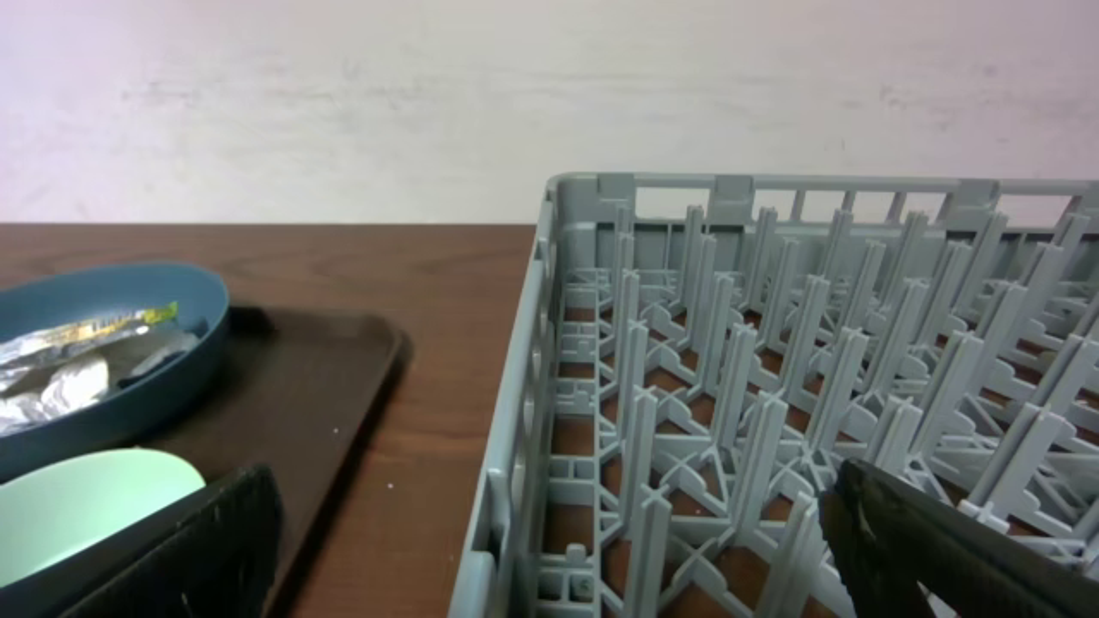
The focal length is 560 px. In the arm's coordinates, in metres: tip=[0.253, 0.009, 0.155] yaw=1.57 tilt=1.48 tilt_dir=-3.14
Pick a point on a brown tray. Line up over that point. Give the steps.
Brown tray: at (287, 409)
Spot straight below the gripper: below the image
Gap right in the image ≈ -0.178 m
Gap up in the image ≈ 0.220 m
Image right, in the arm's axes = (cos(yaw), sin(yaw)) = (cos(1.57), sin(1.57)) = (0.001, 1.000)
Image up, in the arm's axes = (-sin(yaw), cos(yaw)) = (-1.000, 0.001)
Move = gap right × image right + gap up × image up = -0.178 × (0.001, 1.000) + 0.220 × (-1.000, 0.001) = (-0.220, -0.178) m
Target = tip + move = (0.253, 0.009) + (-0.220, -0.178) = (0.033, -0.169) m
Length of the move = √((-0.220)² + (-0.178)²) = 0.283 m
Lined up already (within 0.02 m)? 0.283 ≥ 0.02, so no
